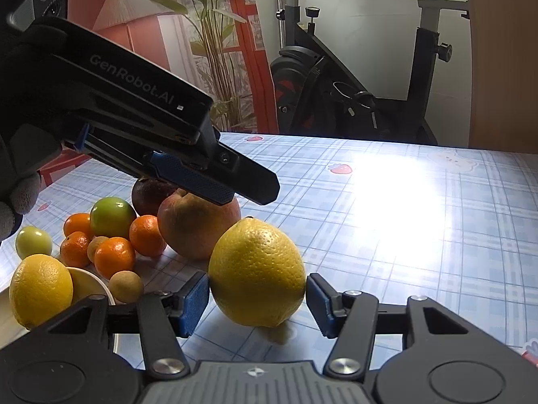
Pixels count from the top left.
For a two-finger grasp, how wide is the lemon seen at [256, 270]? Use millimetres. 51 millimetres
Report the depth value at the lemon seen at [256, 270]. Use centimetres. 13 centimetres
